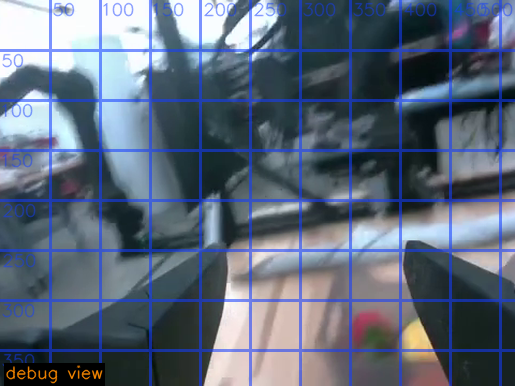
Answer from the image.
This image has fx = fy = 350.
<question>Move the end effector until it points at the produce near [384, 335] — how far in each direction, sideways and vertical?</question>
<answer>Right 8.4 centimeters, down 18.0 centimeters.</answer>
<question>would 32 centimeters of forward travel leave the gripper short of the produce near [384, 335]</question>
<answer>No.</answer>
